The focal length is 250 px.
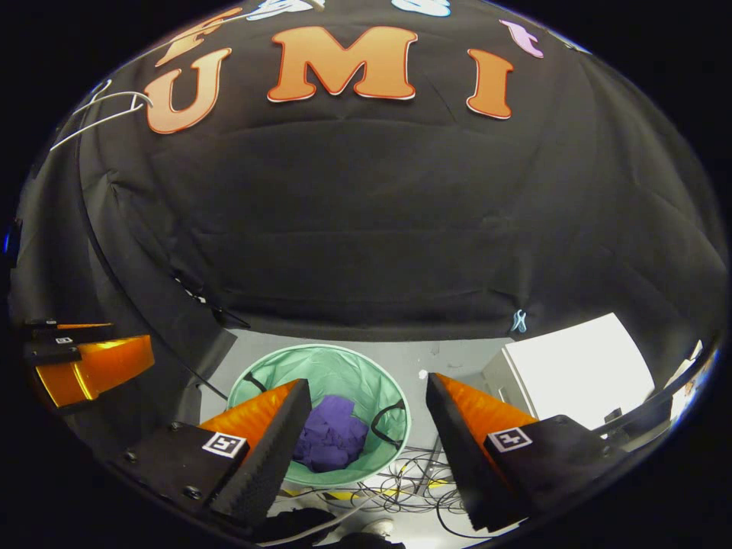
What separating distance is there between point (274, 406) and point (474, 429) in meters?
0.097

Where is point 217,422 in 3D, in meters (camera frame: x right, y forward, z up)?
(-0.066, 0.077, -0.073)

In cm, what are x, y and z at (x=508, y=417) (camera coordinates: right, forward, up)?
(6.6, 8.2, -7.0)

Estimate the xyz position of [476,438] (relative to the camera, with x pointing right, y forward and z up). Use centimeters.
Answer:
(4.5, 7.1, -7.1)

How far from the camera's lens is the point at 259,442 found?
0.229ft

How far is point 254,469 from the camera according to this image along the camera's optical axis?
0.051m

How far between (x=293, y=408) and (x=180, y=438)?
66mm

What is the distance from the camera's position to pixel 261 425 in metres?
0.084

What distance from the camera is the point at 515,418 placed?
0.079 m

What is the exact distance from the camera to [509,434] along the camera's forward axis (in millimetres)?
64

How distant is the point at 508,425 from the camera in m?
0.076

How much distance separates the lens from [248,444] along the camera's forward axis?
64 mm

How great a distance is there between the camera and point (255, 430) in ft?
0.259

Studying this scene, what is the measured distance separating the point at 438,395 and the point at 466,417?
30 mm

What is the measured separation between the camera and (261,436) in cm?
7.5
